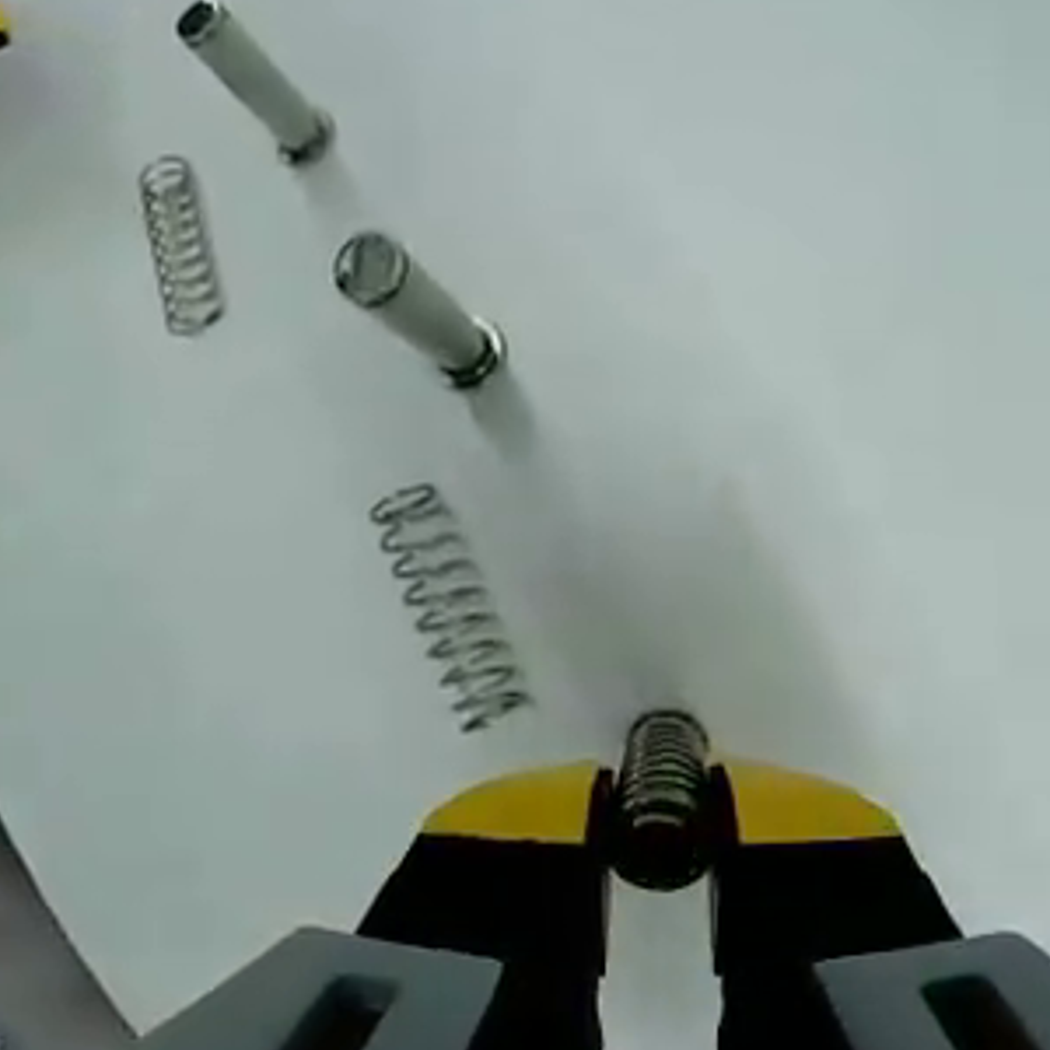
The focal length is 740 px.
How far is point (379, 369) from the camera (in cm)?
16.1
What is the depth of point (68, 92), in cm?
18.5
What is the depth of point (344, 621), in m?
0.153
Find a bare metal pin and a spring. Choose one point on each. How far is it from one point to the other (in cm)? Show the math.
Bare metal pin: pixel (211, 36), depth ≈ 11.8 cm
Spring: pixel (446, 596), depth ≈ 15.2 cm
Offset across the image ≈ 12.6 cm
Depth offset = 15.2 - 11.8 = 3.4 cm
Total distance = √(offset across the image² + depth offset²) = √(12.6² + 3.4²) = 13.1 cm
